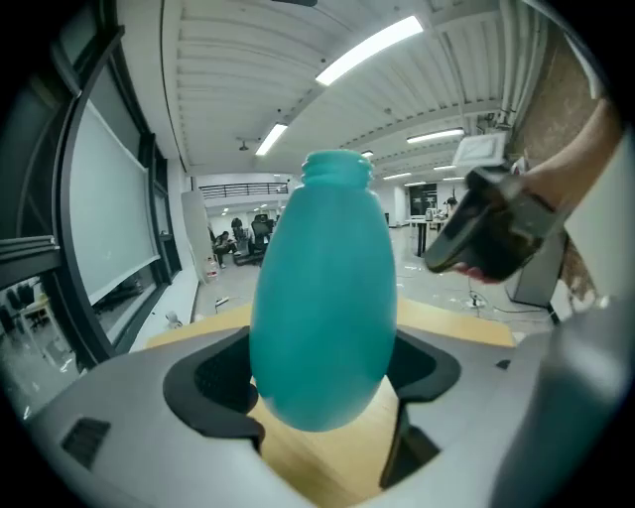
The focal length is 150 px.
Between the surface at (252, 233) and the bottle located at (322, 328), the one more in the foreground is the bottle located at (322, 328).
